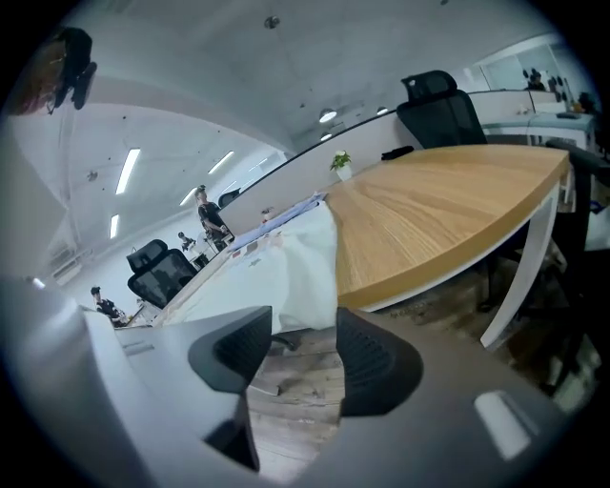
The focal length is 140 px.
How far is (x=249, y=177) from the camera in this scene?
17.135 feet

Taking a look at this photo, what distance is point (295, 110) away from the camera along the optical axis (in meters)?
3.771

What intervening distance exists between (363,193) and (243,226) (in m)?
0.893

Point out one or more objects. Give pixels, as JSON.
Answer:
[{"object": "shirt", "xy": [287, 267]}]

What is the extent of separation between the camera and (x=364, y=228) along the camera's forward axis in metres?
0.184

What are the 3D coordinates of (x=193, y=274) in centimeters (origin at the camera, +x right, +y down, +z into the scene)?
(-90.4, 29.8, 97.3)

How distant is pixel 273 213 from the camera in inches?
32.72

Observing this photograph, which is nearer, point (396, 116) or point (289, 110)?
point (396, 116)

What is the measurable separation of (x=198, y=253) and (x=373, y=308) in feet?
13.140

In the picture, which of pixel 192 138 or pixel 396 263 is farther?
pixel 192 138

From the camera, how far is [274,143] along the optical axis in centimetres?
345.5

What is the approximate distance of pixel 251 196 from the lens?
89.7cm

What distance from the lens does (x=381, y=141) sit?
26.68 inches

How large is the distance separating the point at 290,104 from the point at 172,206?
19.390ft

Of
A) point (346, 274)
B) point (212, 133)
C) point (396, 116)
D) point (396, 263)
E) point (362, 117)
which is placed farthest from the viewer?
point (362, 117)

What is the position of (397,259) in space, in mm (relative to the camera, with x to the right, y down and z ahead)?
(78, 18, 109)

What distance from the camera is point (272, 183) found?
849mm
